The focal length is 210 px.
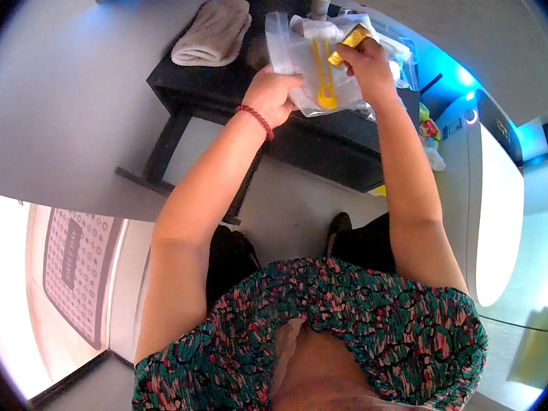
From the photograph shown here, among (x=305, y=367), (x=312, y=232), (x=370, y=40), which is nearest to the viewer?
(x=305, y=367)

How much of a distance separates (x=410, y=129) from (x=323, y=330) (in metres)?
0.268

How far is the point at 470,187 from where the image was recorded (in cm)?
38.7

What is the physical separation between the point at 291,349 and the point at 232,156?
226mm

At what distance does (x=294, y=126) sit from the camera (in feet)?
2.329

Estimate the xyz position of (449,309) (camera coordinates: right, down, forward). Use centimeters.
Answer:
(16.6, 10.2, 12.9)

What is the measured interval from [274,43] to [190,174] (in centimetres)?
23.2

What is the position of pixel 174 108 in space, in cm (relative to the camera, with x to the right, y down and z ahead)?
(-24.7, -23.8, 44.0)

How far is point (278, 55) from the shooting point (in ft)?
0.843

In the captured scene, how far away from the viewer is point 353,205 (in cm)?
73.4

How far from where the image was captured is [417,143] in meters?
0.228

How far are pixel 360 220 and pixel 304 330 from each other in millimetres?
598

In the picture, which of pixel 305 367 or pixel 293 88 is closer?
pixel 305 367

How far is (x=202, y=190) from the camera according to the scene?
0.243 m

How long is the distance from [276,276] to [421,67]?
2.404 feet

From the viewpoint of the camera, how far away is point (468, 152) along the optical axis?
1.337ft

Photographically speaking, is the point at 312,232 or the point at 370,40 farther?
the point at 312,232

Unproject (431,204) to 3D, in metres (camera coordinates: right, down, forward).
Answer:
(0.226, 0.000, 0.242)

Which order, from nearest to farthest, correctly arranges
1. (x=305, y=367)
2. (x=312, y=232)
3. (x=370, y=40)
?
1. (x=305, y=367)
2. (x=370, y=40)
3. (x=312, y=232)

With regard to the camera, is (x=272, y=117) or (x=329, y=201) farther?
(x=329, y=201)

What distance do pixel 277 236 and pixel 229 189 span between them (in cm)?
48.5

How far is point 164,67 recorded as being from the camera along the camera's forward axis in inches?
14.03

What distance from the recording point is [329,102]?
270 millimetres
